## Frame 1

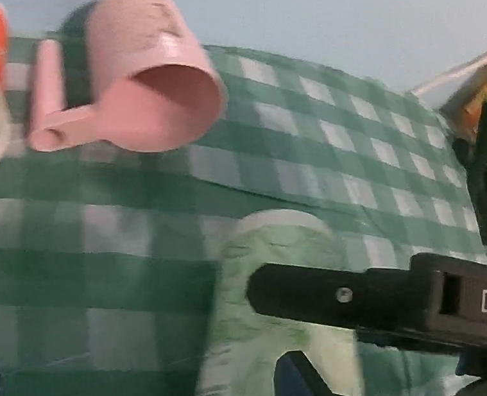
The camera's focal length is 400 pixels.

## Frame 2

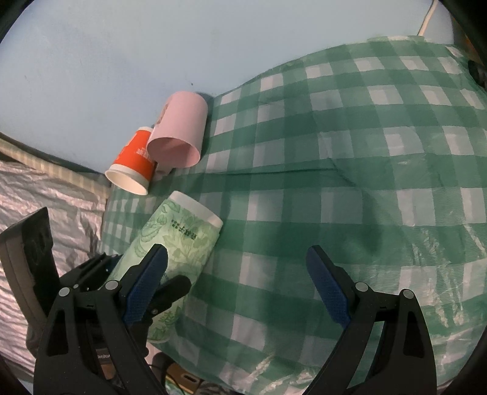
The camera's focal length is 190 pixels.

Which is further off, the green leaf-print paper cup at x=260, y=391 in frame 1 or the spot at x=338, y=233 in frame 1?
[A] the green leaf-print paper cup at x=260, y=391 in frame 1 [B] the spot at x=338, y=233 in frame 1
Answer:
[B]
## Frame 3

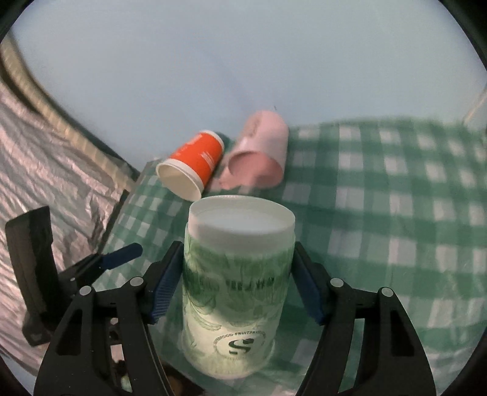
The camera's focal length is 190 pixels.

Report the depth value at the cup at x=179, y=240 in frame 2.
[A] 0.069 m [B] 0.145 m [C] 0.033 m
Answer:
[B]
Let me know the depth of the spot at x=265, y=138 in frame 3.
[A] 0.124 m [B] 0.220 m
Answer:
[B]
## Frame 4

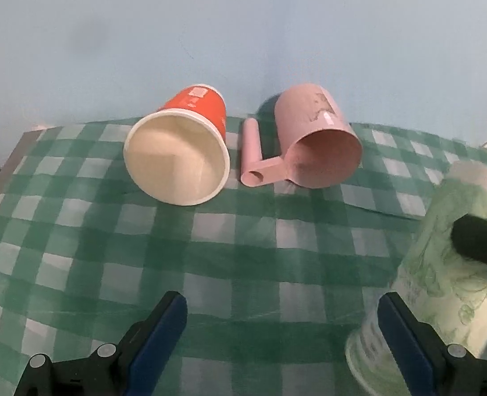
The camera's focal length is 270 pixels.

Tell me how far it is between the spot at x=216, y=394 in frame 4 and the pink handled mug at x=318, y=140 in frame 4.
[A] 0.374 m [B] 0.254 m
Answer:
[B]
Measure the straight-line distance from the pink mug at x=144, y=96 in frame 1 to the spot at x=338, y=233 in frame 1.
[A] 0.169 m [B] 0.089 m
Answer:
[A]
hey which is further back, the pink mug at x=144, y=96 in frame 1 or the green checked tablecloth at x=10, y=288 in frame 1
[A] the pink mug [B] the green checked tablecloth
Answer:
[A]
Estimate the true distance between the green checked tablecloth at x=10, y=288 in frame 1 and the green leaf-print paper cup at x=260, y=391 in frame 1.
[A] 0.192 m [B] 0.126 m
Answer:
[B]
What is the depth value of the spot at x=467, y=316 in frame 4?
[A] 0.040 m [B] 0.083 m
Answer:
[B]
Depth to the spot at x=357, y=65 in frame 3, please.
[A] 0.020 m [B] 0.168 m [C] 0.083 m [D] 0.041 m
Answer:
[B]
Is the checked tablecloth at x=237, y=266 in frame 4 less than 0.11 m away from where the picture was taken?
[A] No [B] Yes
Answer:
[A]
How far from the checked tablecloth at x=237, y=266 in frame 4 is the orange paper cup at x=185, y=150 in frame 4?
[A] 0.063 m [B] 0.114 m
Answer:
[B]
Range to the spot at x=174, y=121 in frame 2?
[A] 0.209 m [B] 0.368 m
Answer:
[A]
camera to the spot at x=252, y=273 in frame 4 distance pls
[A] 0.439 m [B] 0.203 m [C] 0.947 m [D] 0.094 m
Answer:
[B]
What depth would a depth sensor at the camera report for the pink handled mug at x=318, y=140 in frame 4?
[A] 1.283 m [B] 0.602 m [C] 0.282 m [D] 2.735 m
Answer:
[C]
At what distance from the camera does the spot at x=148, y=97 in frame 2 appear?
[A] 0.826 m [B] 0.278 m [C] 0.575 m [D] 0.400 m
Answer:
[B]
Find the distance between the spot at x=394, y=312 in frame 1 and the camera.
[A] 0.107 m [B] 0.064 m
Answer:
[A]
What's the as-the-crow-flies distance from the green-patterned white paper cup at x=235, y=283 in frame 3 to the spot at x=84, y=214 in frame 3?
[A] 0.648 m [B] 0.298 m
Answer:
[A]
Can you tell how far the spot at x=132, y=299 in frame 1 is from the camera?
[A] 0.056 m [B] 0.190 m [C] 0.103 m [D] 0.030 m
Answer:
[B]
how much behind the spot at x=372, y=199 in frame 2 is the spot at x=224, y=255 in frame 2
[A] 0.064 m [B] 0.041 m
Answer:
[A]
